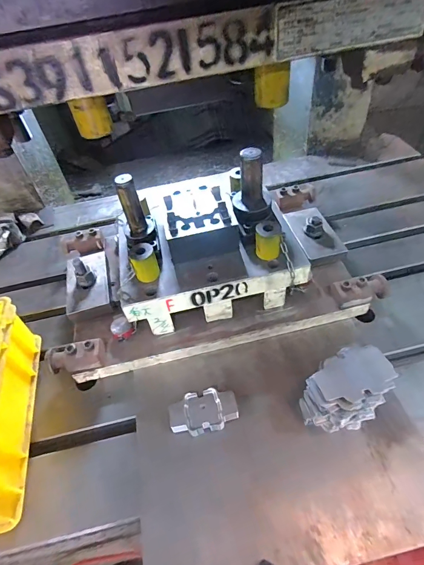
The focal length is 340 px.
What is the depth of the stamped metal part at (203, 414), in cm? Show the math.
Opposite edges: (169, 420), (237, 404)
Real span: about 10.8 cm
Apparent span = sqrt((237 - 169)^2 + (420 - 404)^2) = 70 px
Depth = focal length * real span / apparent span = 340 * 10.8 / 70 = 52.5 cm
